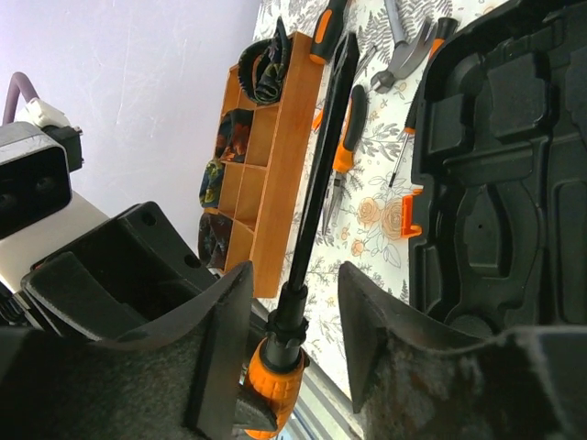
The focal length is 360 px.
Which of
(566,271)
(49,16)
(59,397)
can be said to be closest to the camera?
(59,397)

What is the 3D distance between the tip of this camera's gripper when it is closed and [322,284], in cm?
26.9

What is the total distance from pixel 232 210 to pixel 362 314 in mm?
534

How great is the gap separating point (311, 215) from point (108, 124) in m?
0.699

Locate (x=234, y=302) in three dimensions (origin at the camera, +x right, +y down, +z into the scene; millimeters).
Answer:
(-17, 22, 99)

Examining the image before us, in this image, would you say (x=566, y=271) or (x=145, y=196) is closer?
(x=566, y=271)

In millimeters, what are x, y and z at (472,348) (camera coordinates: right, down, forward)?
(19, 14, 39)

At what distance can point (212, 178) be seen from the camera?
2.038ft

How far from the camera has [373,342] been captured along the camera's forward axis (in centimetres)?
7.2

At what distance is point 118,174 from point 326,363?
1.844 feet

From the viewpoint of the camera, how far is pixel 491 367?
35mm

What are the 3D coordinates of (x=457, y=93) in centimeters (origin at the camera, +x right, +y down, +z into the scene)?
(12.3, -10.0, 27.3)

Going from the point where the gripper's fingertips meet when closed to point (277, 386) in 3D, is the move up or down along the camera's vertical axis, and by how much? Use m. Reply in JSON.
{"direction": "down", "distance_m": 0.048}

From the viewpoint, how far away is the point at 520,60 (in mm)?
217

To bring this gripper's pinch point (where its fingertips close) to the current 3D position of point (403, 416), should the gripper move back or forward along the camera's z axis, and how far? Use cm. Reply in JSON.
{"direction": "back", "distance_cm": 8.9}

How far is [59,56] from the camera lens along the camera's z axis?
0.619 m

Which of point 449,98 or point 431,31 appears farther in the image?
point 431,31

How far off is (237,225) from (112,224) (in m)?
0.347

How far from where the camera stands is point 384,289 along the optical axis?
328mm

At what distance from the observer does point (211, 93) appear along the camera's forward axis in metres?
0.749

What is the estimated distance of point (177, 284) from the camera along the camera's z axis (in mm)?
187

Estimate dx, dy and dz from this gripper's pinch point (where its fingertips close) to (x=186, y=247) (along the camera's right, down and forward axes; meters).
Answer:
(-0.060, -0.005, 0.049)

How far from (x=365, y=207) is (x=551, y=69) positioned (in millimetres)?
189

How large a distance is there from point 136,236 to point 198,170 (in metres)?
0.618

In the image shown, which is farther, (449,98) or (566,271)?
(449,98)

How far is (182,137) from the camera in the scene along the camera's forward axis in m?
0.746

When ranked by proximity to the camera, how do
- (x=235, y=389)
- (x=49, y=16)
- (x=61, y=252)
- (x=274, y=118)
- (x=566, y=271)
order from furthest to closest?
(x=49, y=16) > (x=274, y=118) > (x=566, y=271) > (x=61, y=252) > (x=235, y=389)
